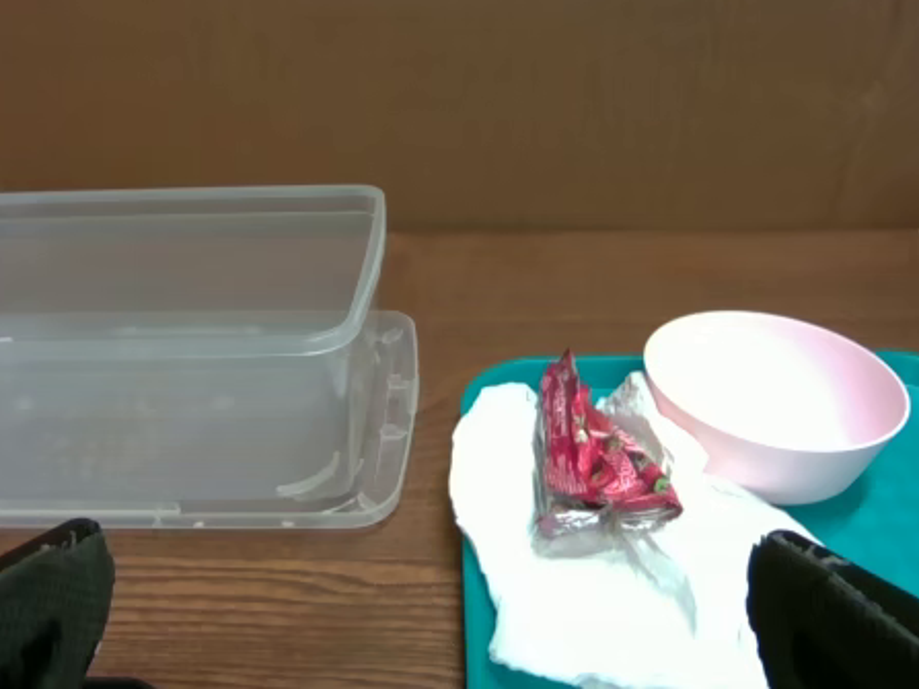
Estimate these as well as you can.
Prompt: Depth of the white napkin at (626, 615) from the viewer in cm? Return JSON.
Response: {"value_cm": 25.5}

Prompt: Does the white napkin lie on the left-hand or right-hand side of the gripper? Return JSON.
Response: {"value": "right"}

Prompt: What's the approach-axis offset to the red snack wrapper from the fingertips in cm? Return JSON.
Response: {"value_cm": 16.6}

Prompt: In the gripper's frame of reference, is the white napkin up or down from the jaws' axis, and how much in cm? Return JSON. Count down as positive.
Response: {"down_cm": 14.1}

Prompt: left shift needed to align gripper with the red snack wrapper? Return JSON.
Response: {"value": false}

